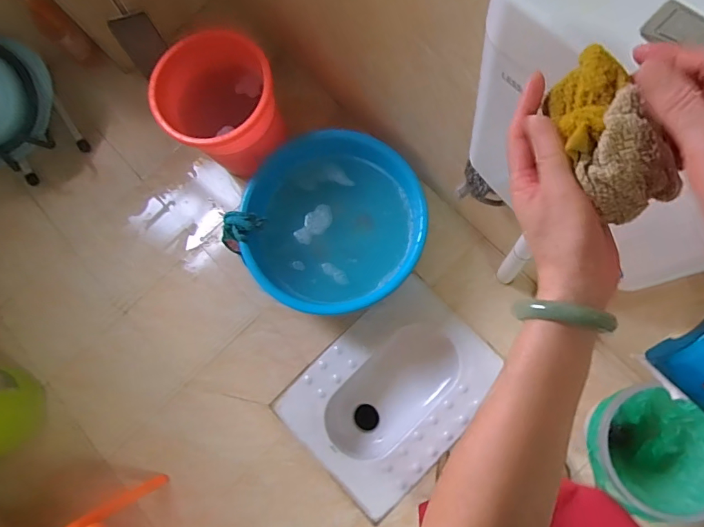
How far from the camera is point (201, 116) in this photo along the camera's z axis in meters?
1.24

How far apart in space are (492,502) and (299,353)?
1066 millimetres

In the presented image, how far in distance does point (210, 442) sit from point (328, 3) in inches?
46.06

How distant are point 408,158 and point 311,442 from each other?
32.87 inches

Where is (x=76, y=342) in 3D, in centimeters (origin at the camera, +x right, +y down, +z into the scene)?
(-80.7, 23.3, 138.0)

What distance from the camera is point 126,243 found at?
146.5cm

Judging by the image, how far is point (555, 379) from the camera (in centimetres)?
28.5

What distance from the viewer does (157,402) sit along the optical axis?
4.297ft

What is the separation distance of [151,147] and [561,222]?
1.58 m

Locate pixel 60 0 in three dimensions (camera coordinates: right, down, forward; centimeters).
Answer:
(-78.9, -71.8, 129.0)

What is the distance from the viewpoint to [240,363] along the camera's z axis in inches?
53.05

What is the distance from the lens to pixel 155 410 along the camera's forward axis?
130.4 centimetres

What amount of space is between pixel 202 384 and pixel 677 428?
3.982ft

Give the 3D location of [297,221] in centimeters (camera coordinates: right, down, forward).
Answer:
(-14.9, -11.7, 126.0)

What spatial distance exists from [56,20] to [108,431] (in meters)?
1.26

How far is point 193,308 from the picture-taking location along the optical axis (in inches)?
54.86

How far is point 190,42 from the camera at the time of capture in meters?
1.18

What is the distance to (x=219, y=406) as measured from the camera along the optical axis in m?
1.33

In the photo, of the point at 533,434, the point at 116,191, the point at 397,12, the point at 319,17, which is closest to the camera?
the point at 533,434

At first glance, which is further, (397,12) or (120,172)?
(120,172)

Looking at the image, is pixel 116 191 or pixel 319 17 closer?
pixel 319 17

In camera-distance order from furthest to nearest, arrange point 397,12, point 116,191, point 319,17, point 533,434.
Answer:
point 116,191 > point 319,17 > point 397,12 > point 533,434

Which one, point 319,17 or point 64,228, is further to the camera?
point 64,228
